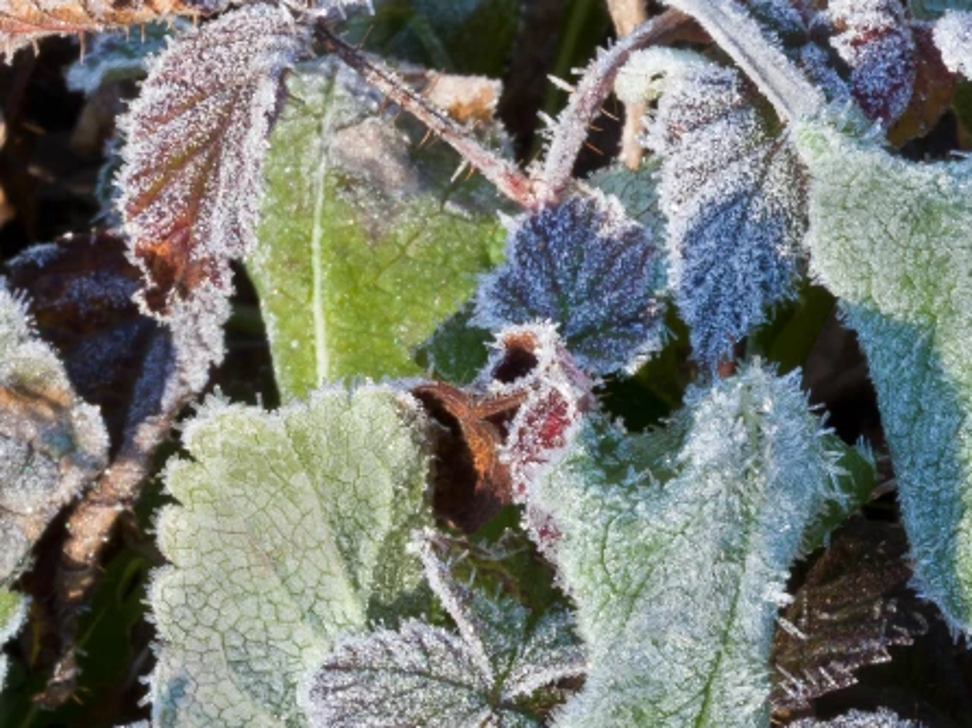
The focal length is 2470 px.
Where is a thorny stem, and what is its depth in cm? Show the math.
Position in the image: (434, 120)
Edge pixels: (314, 27), (537, 201)
Size in the image = √((537 - 314)² + (201 - 27)²) = 283 px
Real size ≈ 4.2 cm
Distance = focal length × real size / size in the image = 2470 × 4.2 / 283 = 36.7 cm
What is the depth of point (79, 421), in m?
0.387
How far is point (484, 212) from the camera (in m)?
0.392
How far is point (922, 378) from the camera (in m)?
0.327
